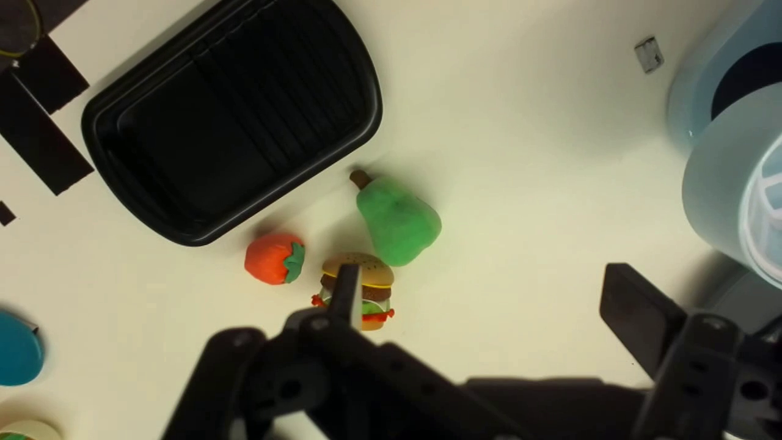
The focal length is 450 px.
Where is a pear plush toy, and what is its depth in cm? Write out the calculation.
Position in the image: (403, 220)
Opposite edges: (385, 177), (416, 257)
Size in the image = sqrt((416 - 385)^2 + (257 - 177)^2) = 86 px
Real size: about 7.5 cm
Depth = focal length * real size / size in the image = 450 * 7.5 / 86 = 39.2 cm
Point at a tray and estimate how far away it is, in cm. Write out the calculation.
Position in the image: (245, 106)
Opposite edges: (111, 189), (356, 31)
Size in the image = sqrt((356 - 111)^2 + (189 - 31)^2) = 292 px
Real size: about 25.5 cm
Depth = focal length * real size / size in the image = 450 * 25.5 / 292 = 39.3 cm
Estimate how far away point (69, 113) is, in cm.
40.0
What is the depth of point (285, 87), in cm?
39.6
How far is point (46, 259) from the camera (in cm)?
45.1
